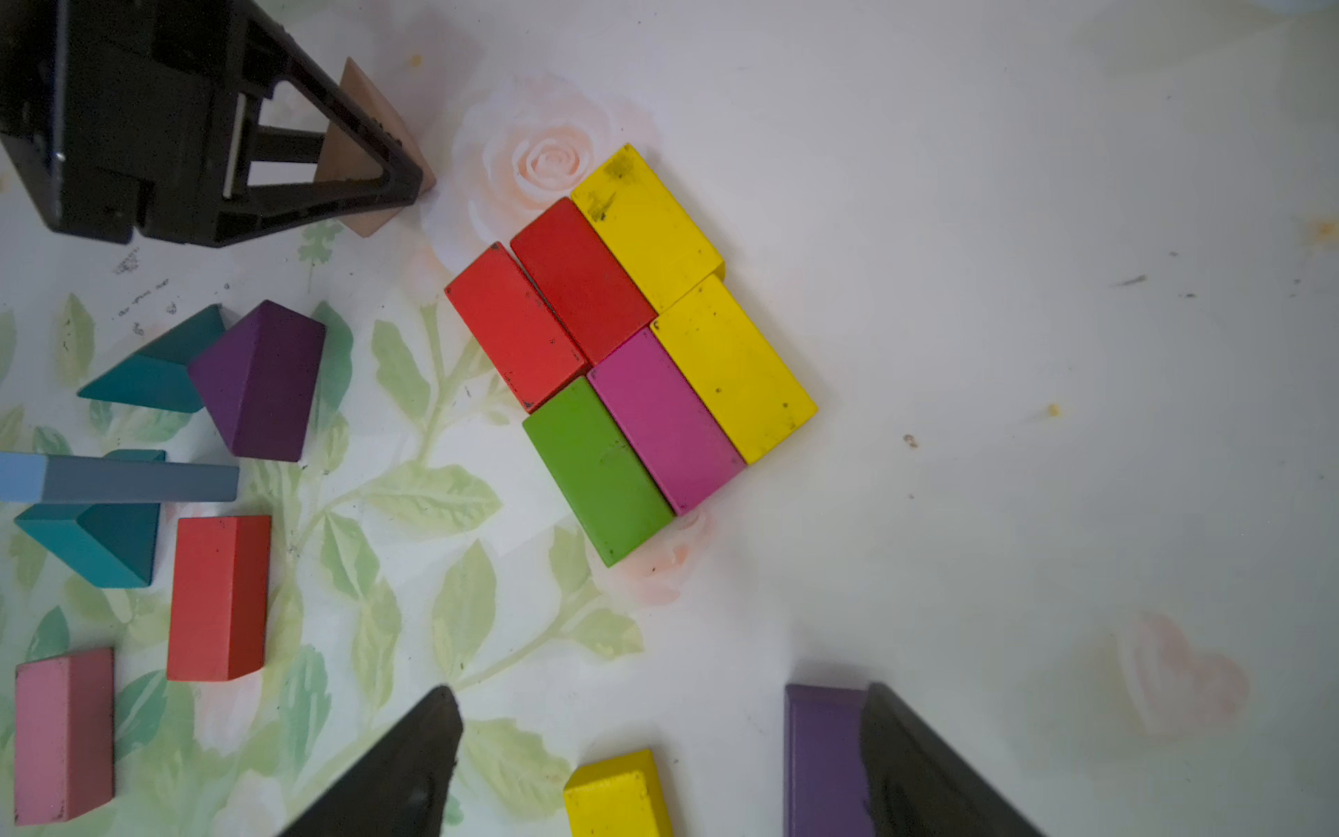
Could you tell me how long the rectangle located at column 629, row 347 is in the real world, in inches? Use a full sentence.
A ruler laid along the rectangle located at column 629, row 347 would read about 2.4 in.
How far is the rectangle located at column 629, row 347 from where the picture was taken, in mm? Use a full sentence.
Relative to the camera, the rectangle located at column 629, row 347 sits at a depth of 172 mm.
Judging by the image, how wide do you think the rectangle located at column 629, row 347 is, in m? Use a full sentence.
To grasp the rectangle located at column 629, row 347, the gripper must open about 0.029 m.
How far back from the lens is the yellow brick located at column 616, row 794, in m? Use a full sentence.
The yellow brick located at column 616, row 794 is at a depth of 0.157 m.
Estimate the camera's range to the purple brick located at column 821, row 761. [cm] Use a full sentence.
The purple brick located at column 821, row 761 lies at roughly 14.9 cm from the camera.
